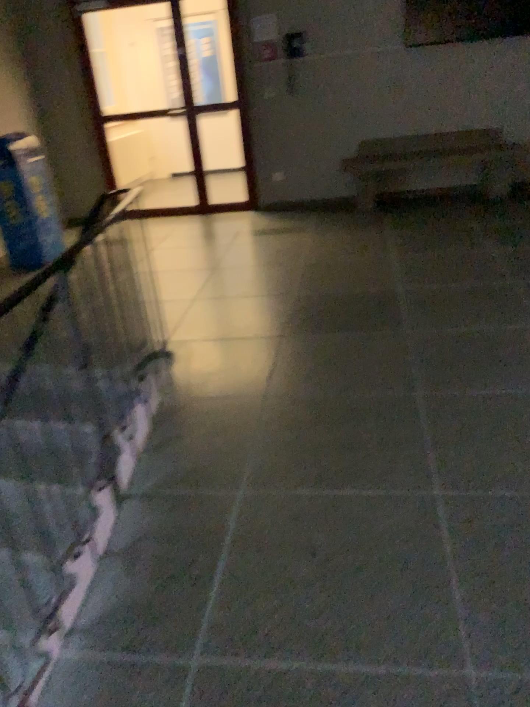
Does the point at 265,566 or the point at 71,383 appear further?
the point at 71,383

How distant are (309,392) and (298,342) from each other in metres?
0.55

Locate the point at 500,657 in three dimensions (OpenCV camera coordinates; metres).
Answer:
(0.58, 0.76, 1.46)

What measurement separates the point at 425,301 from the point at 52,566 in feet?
8.21

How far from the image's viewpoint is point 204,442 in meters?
2.47

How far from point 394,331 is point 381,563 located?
1.69m

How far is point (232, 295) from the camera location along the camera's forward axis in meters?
4.06

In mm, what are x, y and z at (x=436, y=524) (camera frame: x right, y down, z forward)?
(551, 572, 1893)

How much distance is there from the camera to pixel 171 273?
4668 millimetres

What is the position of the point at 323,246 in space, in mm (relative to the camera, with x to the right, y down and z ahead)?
(495, -835, 4949)

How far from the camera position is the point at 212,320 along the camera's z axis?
12.1 feet

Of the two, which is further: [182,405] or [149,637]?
[182,405]

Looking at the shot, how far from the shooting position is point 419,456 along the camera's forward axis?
223 centimetres

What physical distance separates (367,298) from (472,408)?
1.39 metres

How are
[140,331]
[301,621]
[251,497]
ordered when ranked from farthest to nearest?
[140,331] > [251,497] > [301,621]

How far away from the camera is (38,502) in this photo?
2910mm

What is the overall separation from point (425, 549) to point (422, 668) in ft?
1.32

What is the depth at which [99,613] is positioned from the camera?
1.73 m

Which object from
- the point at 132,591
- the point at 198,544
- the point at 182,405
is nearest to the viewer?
the point at 132,591

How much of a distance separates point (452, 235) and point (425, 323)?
1.81 metres

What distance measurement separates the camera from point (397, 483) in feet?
6.88

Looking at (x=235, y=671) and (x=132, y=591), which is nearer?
(x=235, y=671)

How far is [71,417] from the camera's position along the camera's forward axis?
314cm
